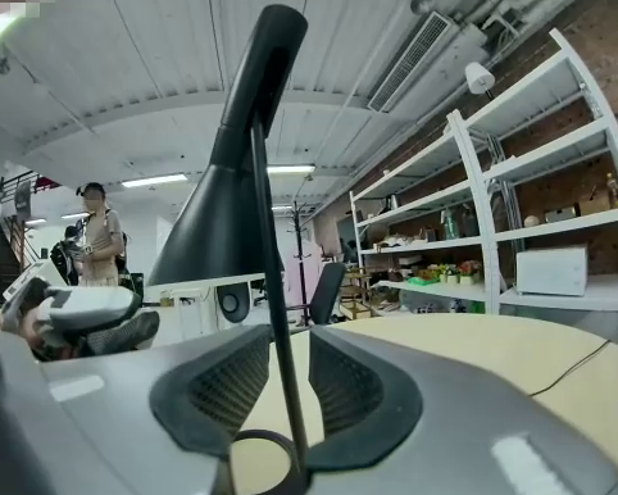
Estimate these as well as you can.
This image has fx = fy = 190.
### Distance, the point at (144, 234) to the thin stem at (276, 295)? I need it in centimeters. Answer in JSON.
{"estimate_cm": 559.3}

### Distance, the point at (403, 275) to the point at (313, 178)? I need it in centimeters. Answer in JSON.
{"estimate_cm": 279.6}

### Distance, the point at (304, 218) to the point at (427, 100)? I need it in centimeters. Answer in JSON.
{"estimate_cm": 420.1}

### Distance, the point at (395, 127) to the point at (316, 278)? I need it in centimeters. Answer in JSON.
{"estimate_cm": 265.0}

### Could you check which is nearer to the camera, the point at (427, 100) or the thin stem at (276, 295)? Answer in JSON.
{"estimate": "thin stem at (276, 295)"}

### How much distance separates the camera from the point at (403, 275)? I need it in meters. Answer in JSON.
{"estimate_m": 2.278}

